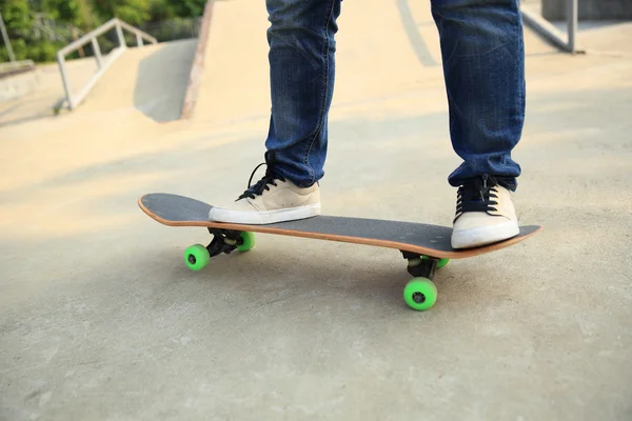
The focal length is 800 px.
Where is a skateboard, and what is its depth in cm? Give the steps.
Position in the image: (328, 227)
Edge pixels: (141, 208), (533, 234)
Size in pixels = √((533 - 141)² + (234 - 208)²) = 393 px
Real size ≈ 77.1 cm
Depth = focal length × real size / size in pixels = 800 × 77.1 / 393 = 156.9 cm
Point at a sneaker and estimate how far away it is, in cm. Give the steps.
Position in the image: (270, 201)
Edge pixels: (209, 212), (319, 193)
Size in pixels = √((319 - 209)² + (212 - 193)²) = 112 px
Real size ≈ 23.2 cm
Depth = focal length × real size / size in pixels = 800 × 23.2 / 112 = 165.7 cm
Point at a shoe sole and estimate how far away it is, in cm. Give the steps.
Position in the image: (263, 215)
Edge pixels: (209, 218), (319, 213)
Size in pixels = √((319 - 209)² + (218 - 213)²) = 110 px
Real size ≈ 22.8 cm
Depth = focal length × real size / size in pixels = 800 × 22.8 / 110 = 165.8 cm
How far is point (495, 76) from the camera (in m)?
1.425
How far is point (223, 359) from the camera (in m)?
1.357
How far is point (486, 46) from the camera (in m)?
1.416
